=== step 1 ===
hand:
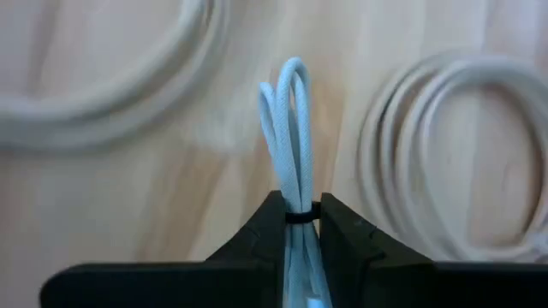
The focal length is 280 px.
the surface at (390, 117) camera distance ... 0.172m.
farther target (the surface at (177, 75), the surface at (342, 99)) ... The surface at (342, 99).
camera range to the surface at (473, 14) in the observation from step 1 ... 0.215m.
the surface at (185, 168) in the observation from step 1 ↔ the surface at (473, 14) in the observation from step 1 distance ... 0.244m.
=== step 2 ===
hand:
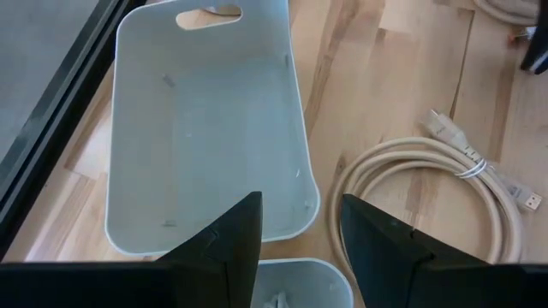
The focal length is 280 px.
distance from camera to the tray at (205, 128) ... 0.277m.
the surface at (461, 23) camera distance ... 0.282m.
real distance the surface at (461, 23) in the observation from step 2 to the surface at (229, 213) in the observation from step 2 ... 0.324m.
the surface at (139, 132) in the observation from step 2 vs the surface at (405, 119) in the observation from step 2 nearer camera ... The surface at (139, 132) in the observation from step 2.
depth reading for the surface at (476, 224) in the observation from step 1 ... 0.187m.
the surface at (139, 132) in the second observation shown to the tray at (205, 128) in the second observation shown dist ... 0.066m.
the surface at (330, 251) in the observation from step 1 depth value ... 0.083m.
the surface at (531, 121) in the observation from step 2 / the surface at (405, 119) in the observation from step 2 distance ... 0.109m.
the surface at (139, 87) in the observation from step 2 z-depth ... 0.234m.
